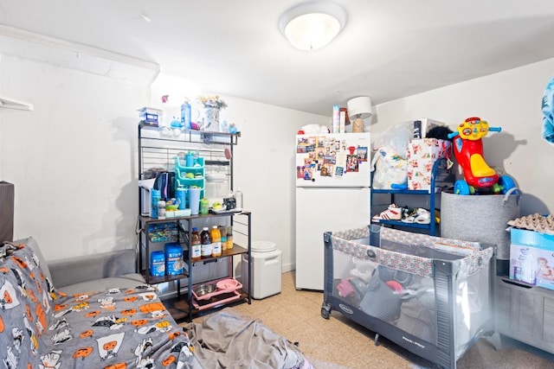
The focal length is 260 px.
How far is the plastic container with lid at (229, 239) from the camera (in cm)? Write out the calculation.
Endpoints: (229, 225), (230, 249)
Real size ≈ 24.0 cm
Apparent size = √((230 − 229)² + (249 − 225)²) = 24 px
Distance from the camera = focal length × real size / apparent size = 260 × 24.0 / 24 = 260.0 cm
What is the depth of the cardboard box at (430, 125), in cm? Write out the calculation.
Endpoints: (420, 137), (445, 124)
Real size ≈ 26.1 cm
Apparent size = √((445 − 420)² + (137 − 124)²) = 28 px
Distance from the camera = focal length × real size / apparent size = 260 × 26.1 / 28 = 242.4 cm
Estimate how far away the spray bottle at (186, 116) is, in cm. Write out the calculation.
Endpoints: (186, 100), (186, 129)
Real size ≈ 26.1 cm
Apparent size = 129 − 100 = 29 px
Distance from the camera = focal length × real size / apparent size = 260 × 26.1 / 29 = 234.0 cm
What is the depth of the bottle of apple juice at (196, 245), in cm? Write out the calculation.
Endpoints: (196, 227), (196, 259)
Real size ≈ 28.4 cm
Apparent size = 259 − 227 = 32 px
Distance from the camera = focal length × real size / apparent size = 260 × 28.4 / 32 = 230.8 cm
